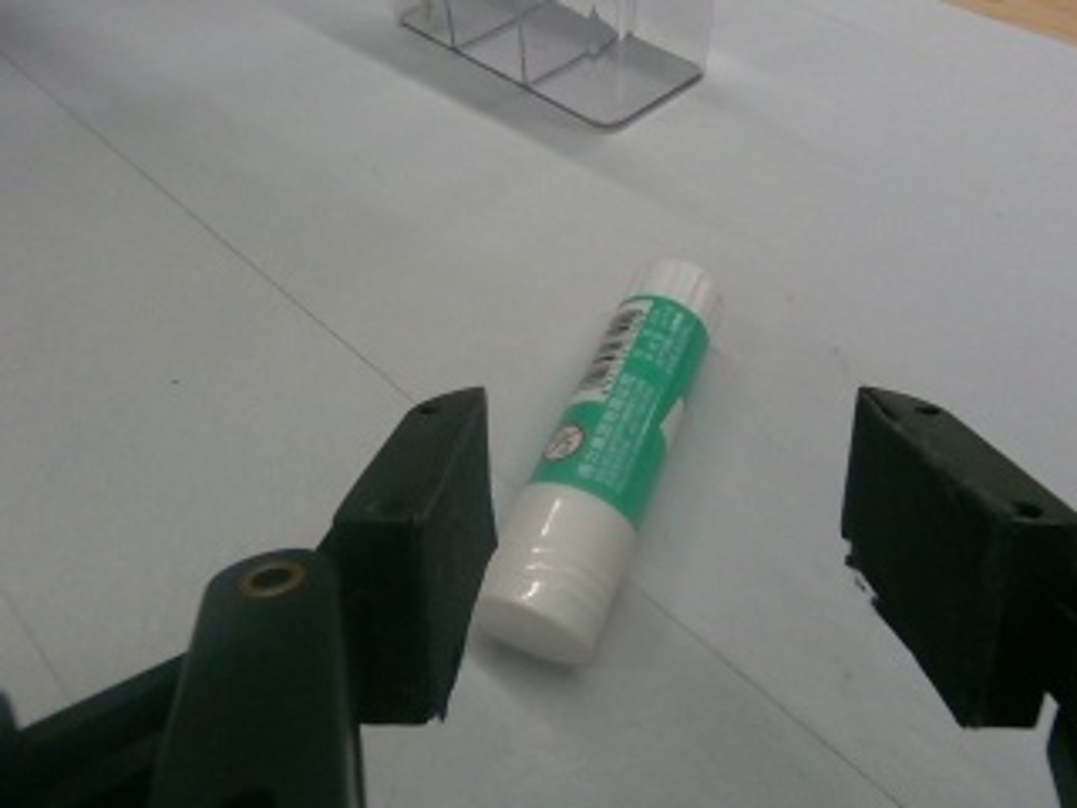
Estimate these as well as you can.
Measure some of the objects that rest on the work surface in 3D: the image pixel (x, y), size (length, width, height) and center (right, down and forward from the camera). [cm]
- green white glue stick: [560, 560]; [9.5, 2.3, 2.6]; [1.7, 1.0, 16.2] cm

